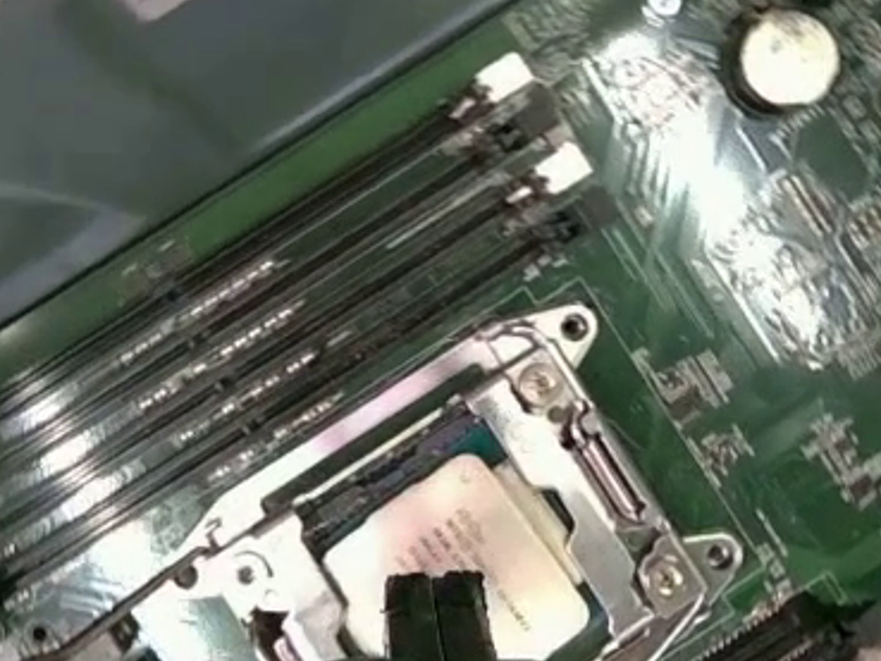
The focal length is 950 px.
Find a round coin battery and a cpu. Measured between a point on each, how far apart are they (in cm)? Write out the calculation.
Round coin battery: pixel (784, 58), depth ≈ 19.3 cm
Cpu: pixel (502, 547), depth ≈ 18.7 cm
Gap in the image plane ≈ 11.4 cm
Depth gap = 19.3 − 18.7 = 0.6 cm
Distance = √(gap in the image plane² + depth gap²) = √(11.4² + 0.6²) = 11.4 cm
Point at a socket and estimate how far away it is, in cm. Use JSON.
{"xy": [621, 492], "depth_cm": 19.0}
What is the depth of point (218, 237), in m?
0.196
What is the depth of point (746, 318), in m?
0.197
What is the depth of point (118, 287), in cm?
19.6
